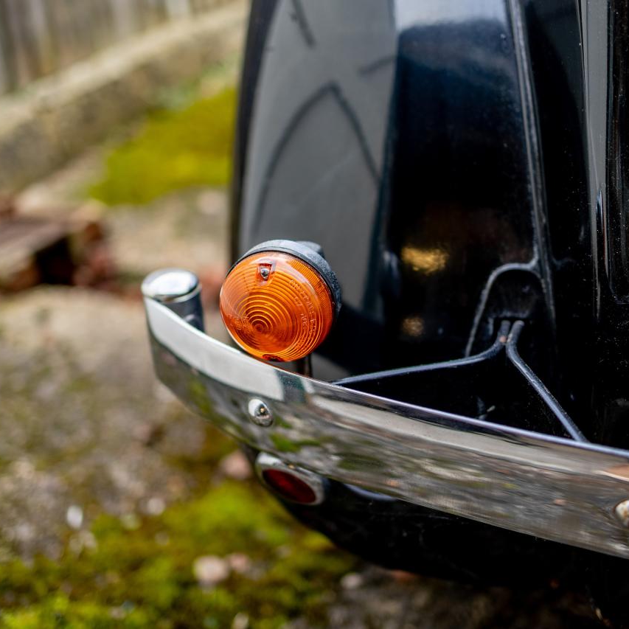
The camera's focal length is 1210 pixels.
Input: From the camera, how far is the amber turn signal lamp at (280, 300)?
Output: 0.746 m
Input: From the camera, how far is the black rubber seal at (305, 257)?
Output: 0.749 m
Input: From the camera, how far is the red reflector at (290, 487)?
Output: 0.846 m
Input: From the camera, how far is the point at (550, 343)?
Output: 0.807 m
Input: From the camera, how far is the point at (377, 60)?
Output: 0.856 m
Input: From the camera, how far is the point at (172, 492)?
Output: 1.143 m
